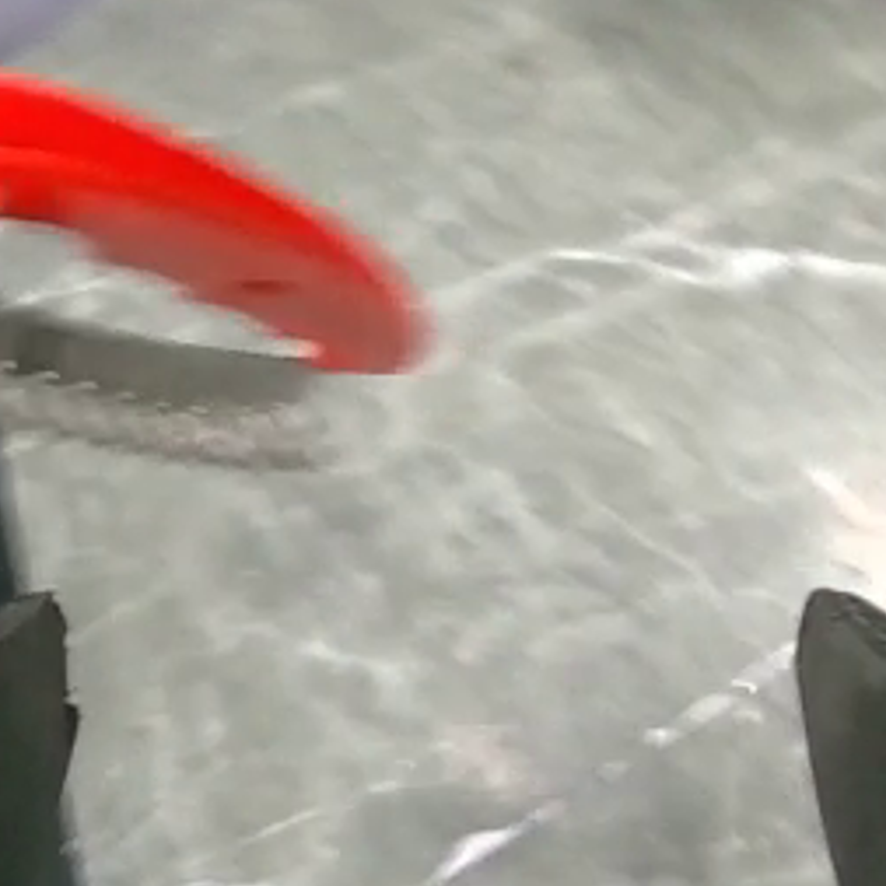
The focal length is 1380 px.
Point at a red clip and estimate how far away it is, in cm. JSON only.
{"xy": [26, 152], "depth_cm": 16.1}
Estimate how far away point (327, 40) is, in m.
0.567
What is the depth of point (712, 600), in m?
0.356
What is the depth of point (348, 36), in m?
0.561
